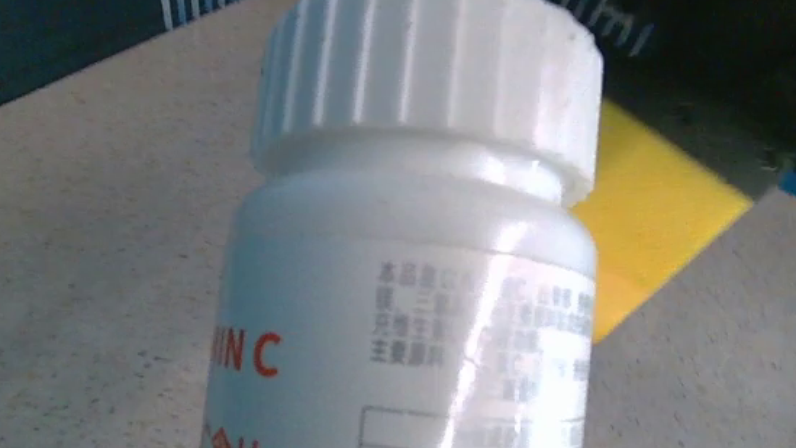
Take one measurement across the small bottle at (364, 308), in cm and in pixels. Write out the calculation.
Physical size ≈ 4.0 cm
Edges: (221, 294), (591, 331)
Apparent size = sqrt((591 - 221)^2 + (331 - 294)^2) = 372 px
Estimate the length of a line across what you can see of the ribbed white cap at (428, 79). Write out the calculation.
Physical size ≈ 3.7 cm
Edges: (265, 62), (599, 98)
Apparent size = sqrt((599 - 265)^2 + (98 - 62)^2) = 336 px
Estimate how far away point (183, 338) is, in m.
0.342
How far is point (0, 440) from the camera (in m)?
0.289
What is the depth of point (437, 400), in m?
0.050
